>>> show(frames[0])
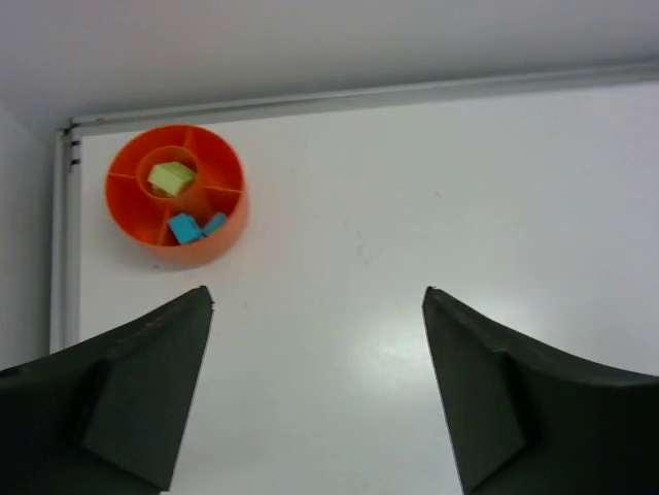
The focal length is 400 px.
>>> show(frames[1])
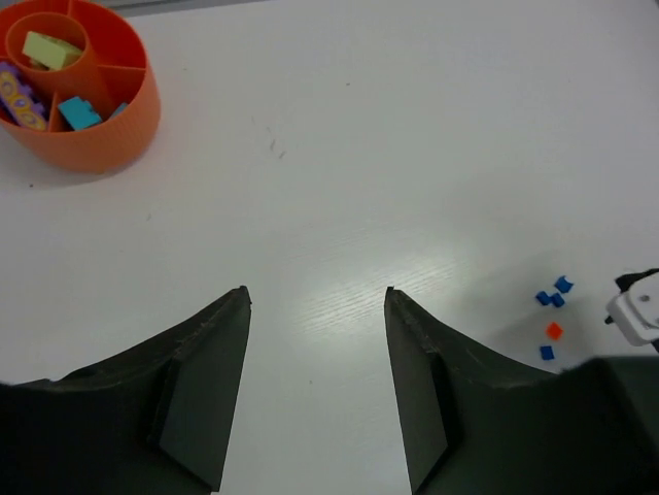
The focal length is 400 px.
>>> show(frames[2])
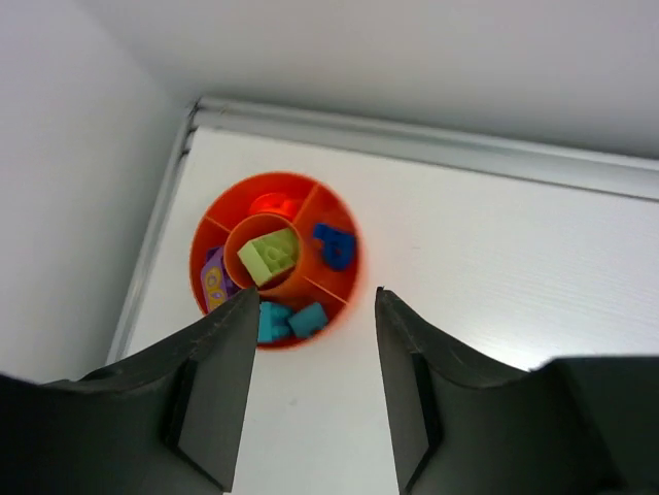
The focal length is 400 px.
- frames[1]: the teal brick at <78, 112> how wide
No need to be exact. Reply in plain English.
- I'd put it at 25 mm.
